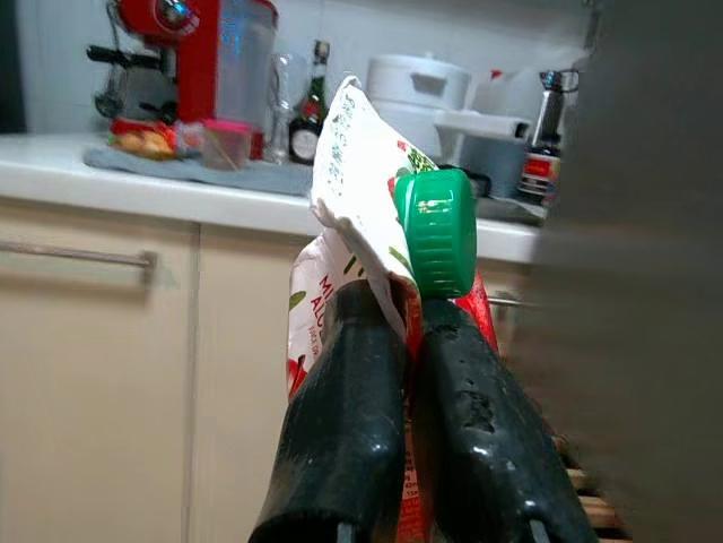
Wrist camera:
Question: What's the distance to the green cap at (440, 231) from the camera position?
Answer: 8.4 centimetres

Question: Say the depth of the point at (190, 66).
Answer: 76.8 centimetres

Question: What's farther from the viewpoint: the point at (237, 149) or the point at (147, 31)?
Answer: the point at (147, 31)

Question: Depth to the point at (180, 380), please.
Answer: 56.7 centimetres

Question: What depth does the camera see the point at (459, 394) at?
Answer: 6.2 centimetres

